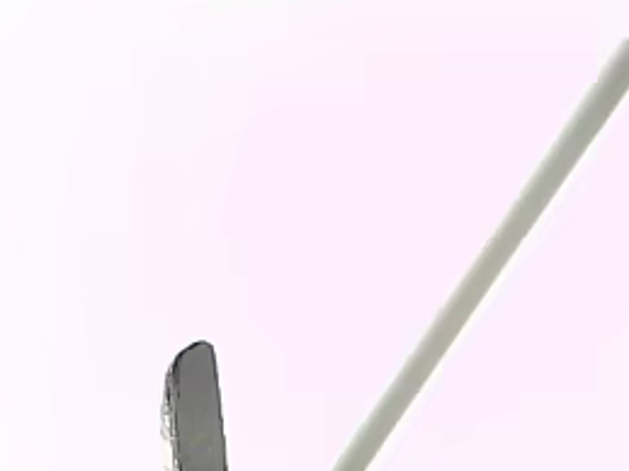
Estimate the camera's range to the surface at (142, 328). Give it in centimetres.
approximately 20.6 cm
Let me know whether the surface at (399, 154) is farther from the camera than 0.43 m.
no
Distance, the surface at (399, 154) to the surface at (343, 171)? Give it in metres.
approximately 0.008 m
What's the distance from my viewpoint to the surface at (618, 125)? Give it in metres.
approximately 0.235 m
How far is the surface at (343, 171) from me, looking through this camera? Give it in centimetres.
approximately 21.1 cm
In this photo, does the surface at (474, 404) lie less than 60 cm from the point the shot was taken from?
yes
